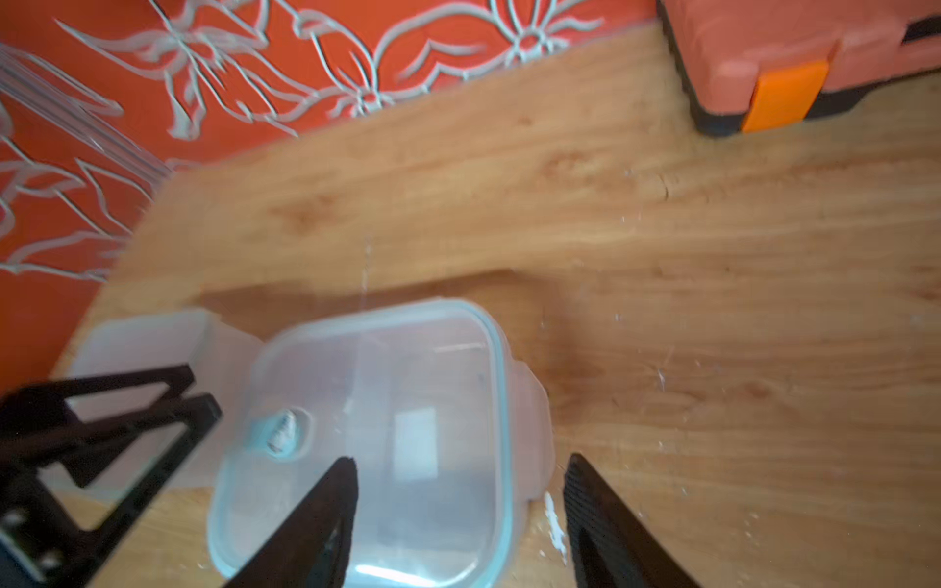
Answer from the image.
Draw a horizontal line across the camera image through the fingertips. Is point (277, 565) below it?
yes
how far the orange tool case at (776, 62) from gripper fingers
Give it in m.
~0.290 m
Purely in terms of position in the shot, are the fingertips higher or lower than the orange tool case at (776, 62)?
lower
